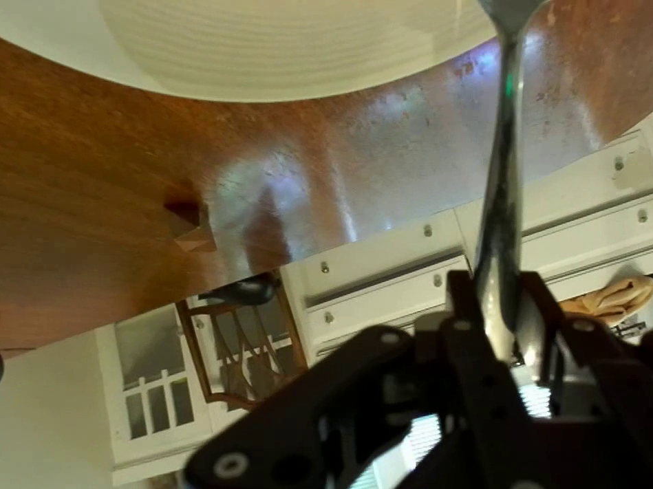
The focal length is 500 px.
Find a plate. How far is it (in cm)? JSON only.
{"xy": [279, 55], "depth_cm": 19.6}
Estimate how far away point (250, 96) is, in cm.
20.0
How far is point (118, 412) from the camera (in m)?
1.935
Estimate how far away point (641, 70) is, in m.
0.347
